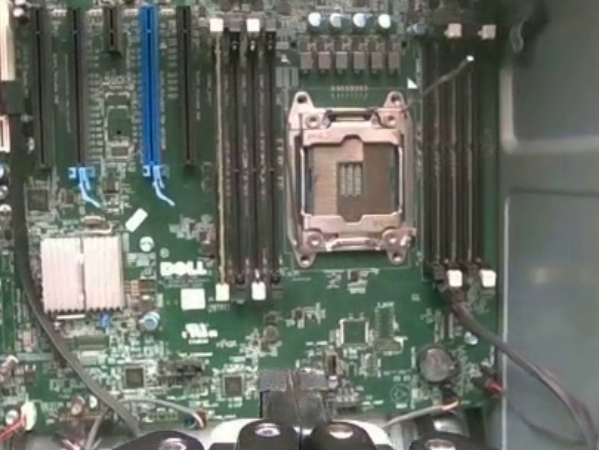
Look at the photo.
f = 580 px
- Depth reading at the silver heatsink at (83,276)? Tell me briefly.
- Looks like 32.3 centimetres.
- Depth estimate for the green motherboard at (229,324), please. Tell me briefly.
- The green motherboard at (229,324) sits about 34.4 centimetres away.
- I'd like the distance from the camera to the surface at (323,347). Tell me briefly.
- It's roughly 35.3 centimetres from the lens.
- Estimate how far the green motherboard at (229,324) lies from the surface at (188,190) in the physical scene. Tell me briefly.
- The distance is about 8.3 centimetres.
